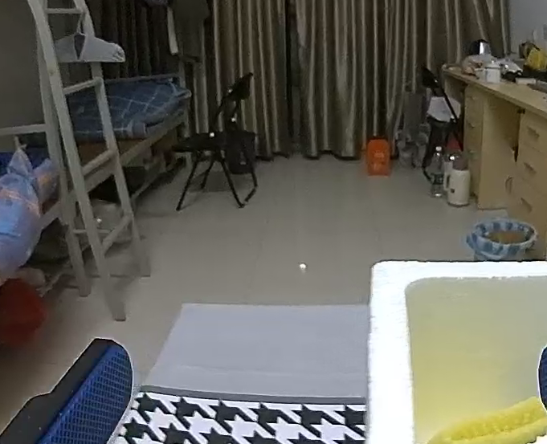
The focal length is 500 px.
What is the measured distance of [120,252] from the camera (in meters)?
2.40

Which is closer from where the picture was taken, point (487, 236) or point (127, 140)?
point (487, 236)

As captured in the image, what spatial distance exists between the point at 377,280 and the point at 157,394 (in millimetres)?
252

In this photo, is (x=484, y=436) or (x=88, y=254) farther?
(x=88, y=254)

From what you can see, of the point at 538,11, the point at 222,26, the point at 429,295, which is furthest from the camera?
the point at 222,26

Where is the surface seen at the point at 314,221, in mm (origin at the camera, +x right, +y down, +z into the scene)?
(217, -4, 2630)

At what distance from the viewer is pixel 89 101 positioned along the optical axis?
123.85 inches

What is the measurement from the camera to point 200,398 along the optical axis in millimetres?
409

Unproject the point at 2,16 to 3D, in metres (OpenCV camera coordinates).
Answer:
(-1.741, -1.242, 2.581)

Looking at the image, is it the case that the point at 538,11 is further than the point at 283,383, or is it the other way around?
the point at 538,11

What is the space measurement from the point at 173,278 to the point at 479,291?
6.499ft

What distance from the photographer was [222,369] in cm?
44.5

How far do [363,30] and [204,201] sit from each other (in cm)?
171.3

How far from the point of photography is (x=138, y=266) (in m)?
2.25

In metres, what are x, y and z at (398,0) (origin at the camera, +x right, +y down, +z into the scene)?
(0.894, -1.633, 3.302)

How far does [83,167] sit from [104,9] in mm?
2428

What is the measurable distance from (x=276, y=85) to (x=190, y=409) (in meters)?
3.45

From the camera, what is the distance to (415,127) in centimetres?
320.6

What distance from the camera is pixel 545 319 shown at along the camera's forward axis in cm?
25.6

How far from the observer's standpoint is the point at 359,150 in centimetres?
369.3

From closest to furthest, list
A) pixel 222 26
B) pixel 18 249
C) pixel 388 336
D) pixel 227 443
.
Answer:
1. pixel 388 336
2. pixel 227 443
3. pixel 18 249
4. pixel 222 26

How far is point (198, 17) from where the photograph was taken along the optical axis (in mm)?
3336

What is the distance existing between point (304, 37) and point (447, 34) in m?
1.08
